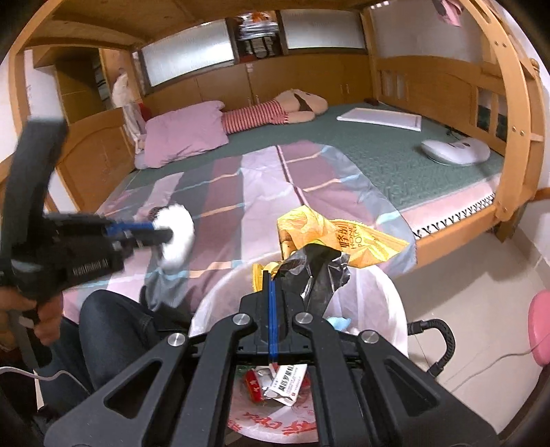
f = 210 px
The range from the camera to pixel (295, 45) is 1219mm.
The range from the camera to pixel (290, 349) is 69mm.
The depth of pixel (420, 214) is 406mm.
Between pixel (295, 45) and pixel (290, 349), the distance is 1850mm.
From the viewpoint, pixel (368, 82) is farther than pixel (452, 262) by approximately 838mm.
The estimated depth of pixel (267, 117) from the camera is 1192mm.
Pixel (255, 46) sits 1277mm from the camera.
